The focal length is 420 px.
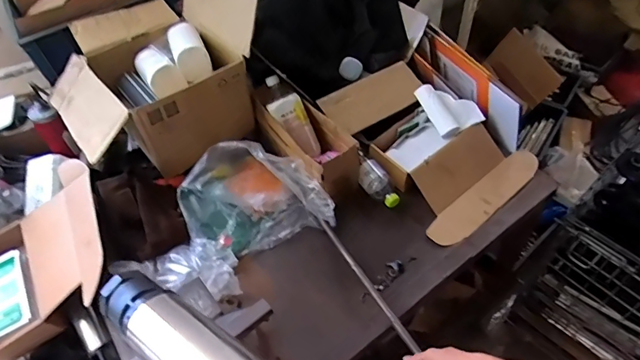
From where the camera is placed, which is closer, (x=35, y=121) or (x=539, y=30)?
(x=35, y=121)

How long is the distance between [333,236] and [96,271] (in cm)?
45.7

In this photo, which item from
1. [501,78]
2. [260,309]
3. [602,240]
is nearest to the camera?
[260,309]

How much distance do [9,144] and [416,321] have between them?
124.1 cm

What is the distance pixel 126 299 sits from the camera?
1.409 ft

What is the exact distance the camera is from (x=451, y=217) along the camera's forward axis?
96.2cm

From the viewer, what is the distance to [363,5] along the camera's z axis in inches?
47.18

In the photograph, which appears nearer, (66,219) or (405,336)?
(405,336)

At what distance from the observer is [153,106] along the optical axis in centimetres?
85.1

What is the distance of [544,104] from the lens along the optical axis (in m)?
2.234

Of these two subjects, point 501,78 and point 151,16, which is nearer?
point 151,16

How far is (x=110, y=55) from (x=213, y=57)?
24.2 cm

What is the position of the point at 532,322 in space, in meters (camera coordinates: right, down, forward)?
(0.674, 0.451, 1.341)

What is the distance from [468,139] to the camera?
0.990 m

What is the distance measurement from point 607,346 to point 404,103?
86.8 centimetres

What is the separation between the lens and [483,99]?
1096 mm

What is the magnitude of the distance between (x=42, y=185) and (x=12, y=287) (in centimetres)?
22.8

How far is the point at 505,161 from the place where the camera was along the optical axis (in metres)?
1.011

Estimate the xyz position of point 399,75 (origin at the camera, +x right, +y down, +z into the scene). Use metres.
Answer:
(0.198, -0.260, 1.057)

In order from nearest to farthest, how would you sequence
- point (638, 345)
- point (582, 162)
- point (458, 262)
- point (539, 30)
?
1. point (458, 262)
2. point (638, 345)
3. point (582, 162)
4. point (539, 30)

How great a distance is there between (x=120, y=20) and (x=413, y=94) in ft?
2.493

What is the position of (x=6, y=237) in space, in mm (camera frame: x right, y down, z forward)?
(-686, 125, 928)

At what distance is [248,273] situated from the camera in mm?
858
